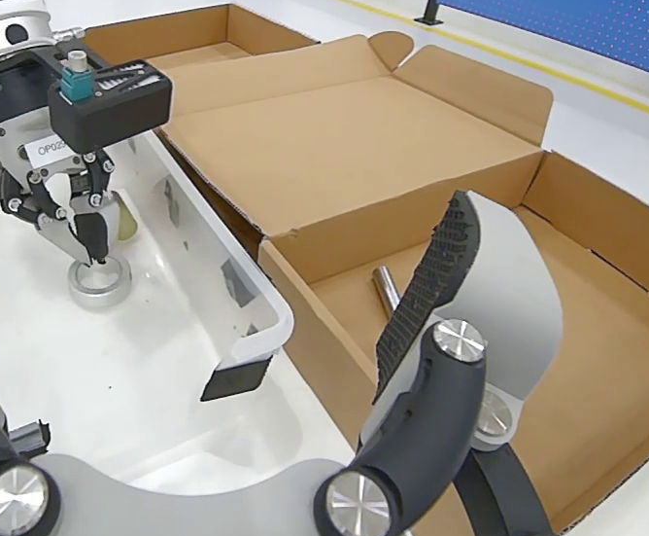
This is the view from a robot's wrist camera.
Depth reading at point (6, 338), in inches?
12.1 in
Okay, point (549, 508) versus point (563, 177): which one's closer to the camera?
Point (549, 508)
For this image, is point (217, 338) less than 20 in away from the camera? Yes or no?
Yes
Please tell me whether point (500, 75) or point (226, 470) is farther from the camera.
Point (500, 75)
Depth of point (433, 400) from the viewer, in inches?
3.2 in
Estimate how far point (6, 338) lies from point (217, 338) in the physical scene. [inches]
6.0 in
